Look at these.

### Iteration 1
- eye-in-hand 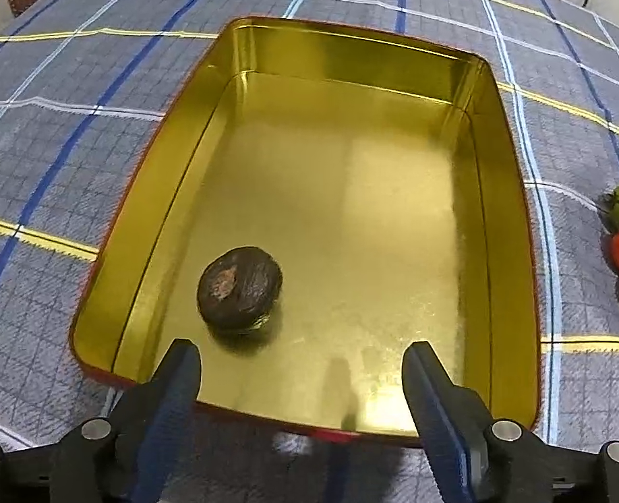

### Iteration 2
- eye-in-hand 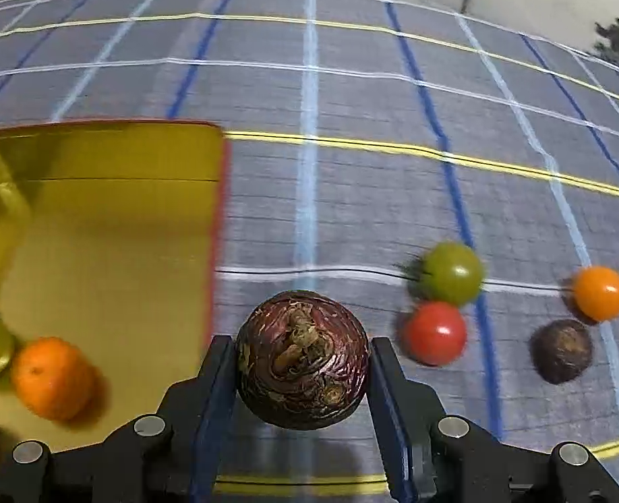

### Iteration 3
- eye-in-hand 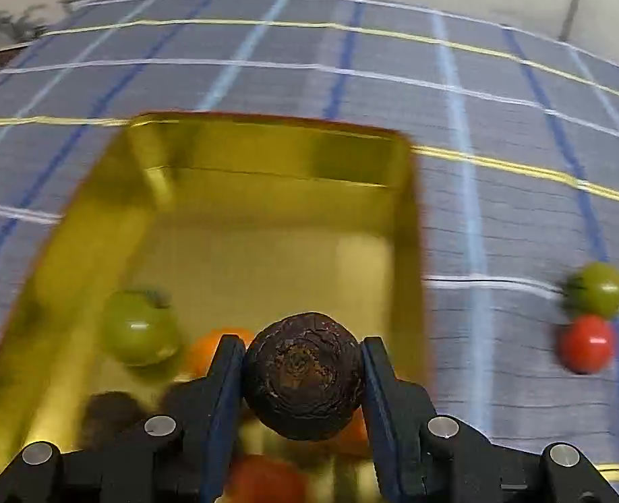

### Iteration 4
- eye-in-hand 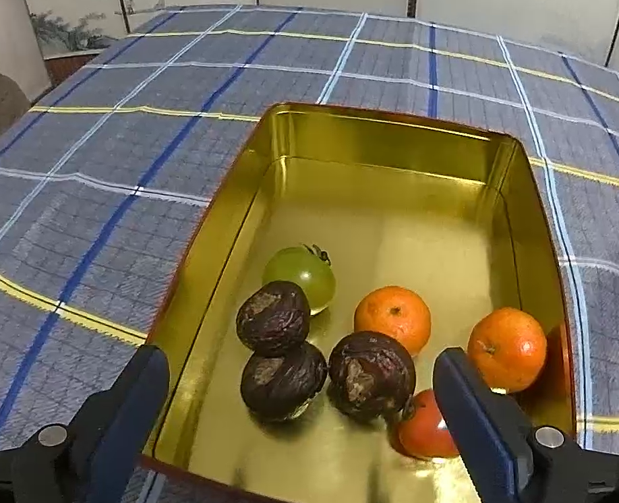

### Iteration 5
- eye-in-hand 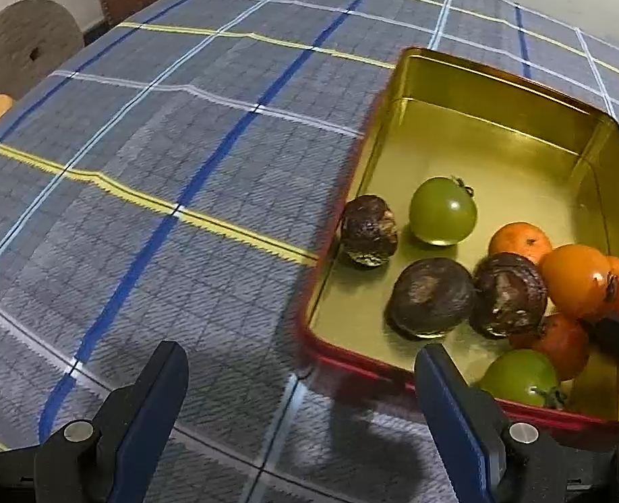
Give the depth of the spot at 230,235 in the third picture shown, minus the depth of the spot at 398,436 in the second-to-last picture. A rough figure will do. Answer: 6 cm
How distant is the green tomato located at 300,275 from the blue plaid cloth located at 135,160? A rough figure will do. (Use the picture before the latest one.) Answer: 20 cm
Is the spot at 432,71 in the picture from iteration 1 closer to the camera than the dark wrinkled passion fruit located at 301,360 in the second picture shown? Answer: no
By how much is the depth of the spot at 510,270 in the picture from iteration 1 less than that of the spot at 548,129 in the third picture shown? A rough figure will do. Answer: 14 cm
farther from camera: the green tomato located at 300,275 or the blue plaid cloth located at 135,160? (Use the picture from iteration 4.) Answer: the blue plaid cloth
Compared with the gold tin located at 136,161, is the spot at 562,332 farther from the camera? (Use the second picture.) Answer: no
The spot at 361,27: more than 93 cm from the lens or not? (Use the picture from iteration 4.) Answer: no
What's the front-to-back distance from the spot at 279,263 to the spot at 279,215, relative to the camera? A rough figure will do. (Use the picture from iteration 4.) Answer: 6 cm
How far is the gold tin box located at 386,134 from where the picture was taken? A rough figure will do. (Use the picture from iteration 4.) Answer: 27 cm
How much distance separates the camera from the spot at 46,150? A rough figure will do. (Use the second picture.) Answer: 22 cm
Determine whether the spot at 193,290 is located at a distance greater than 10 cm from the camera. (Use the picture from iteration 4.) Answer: yes
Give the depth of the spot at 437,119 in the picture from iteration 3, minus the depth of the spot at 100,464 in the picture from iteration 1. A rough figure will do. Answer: 25 cm
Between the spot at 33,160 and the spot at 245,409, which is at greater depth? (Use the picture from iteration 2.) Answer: the spot at 33,160
